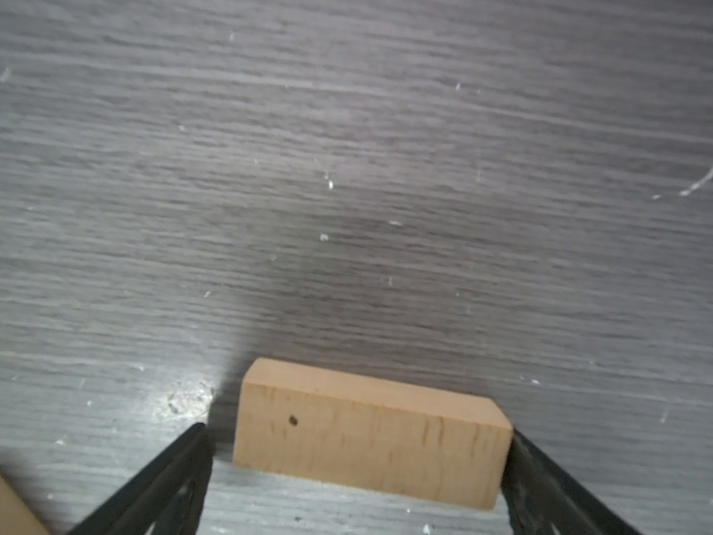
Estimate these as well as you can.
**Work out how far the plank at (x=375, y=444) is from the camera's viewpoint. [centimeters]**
About 8.2 cm.

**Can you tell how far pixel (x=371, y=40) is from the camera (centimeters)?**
Roughly 8.2 cm.

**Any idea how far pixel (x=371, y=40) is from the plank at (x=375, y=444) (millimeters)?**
I'd say 104 mm.

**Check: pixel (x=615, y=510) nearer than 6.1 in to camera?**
yep

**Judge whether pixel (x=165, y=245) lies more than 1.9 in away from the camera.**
yep

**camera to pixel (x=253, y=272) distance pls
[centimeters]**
Estimated at 9.0 cm.

